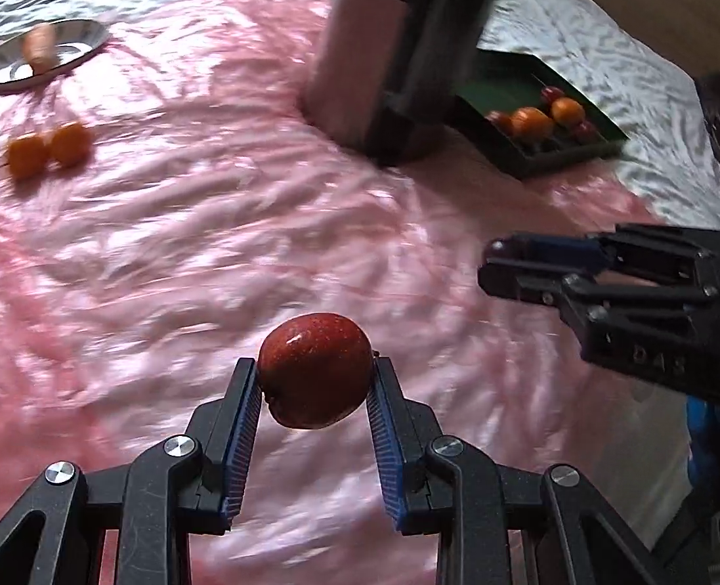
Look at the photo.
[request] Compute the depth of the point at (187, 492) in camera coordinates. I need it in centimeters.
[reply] 6.9 cm
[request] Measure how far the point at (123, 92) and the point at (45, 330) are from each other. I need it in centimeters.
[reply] 25.0 cm
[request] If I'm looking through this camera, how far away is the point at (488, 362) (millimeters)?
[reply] 214 mm
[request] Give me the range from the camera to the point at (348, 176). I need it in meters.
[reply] 0.296 m
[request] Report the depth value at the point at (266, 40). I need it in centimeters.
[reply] 39.9 cm
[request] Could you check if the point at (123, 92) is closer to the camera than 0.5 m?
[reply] Yep
